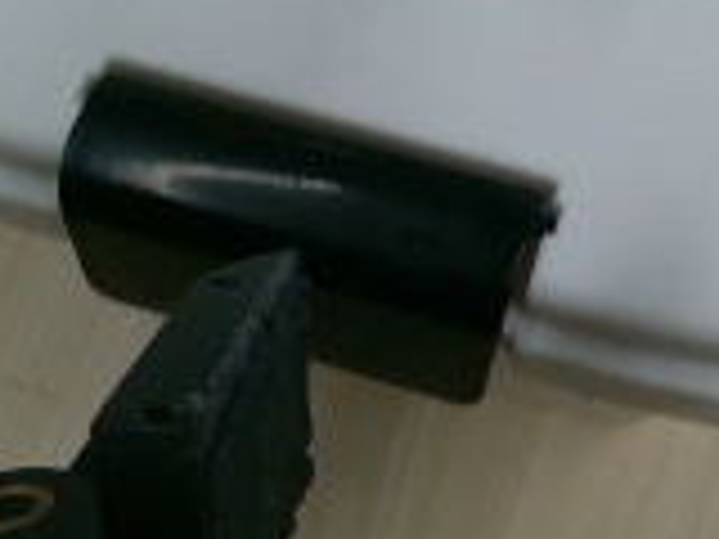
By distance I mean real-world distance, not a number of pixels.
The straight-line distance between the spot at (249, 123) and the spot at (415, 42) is twenty-eight millimetres.
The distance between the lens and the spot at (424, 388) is one hundred fifty-three millimetres.
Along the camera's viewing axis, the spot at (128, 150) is one hundred forty-five millimetres out.
